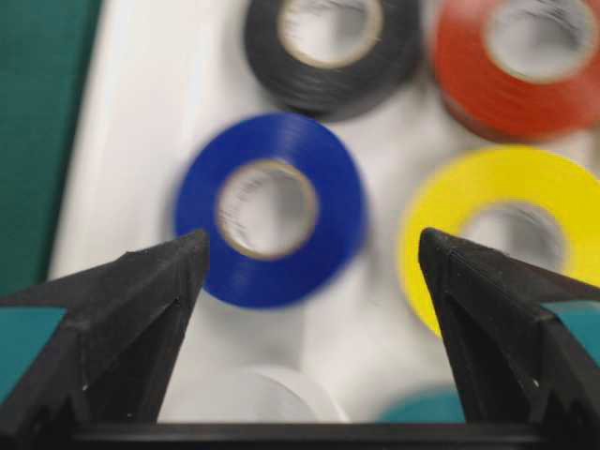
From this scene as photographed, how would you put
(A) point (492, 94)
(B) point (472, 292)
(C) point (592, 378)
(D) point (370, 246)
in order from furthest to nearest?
1. (D) point (370, 246)
2. (A) point (492, 94)
3. (B) point (472, 292)
4. (C) point (592, 378)

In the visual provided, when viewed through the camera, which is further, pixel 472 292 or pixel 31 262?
pixel 31 262

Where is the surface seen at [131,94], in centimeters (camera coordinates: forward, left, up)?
(22.5, 6.0, 4.8)

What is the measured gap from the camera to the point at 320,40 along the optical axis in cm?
24.2

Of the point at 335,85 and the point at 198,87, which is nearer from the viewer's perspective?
the point at 335,85

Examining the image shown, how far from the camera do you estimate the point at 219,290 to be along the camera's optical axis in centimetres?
22.0

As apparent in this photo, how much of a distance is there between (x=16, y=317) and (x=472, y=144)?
0.573 ft

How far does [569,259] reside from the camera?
195 mm

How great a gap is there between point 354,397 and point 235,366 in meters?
0.047

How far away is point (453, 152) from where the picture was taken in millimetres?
224

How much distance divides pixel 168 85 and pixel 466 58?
11.5cm

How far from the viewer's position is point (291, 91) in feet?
0.723

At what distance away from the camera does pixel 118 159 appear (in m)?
0.221

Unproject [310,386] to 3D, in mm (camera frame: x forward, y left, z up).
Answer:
(223, -8, -62)

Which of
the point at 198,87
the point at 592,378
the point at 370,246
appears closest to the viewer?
the point at 592,378

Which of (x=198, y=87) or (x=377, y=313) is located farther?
(x=198, y=87)

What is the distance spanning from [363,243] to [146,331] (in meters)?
0.109

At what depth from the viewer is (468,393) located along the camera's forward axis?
12.8cm

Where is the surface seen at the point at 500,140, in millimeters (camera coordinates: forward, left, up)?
(215, -76, 29)

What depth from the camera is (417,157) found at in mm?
226

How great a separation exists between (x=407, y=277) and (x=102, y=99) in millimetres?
126

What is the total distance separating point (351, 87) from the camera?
215 mm

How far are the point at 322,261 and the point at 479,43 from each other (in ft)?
0.309
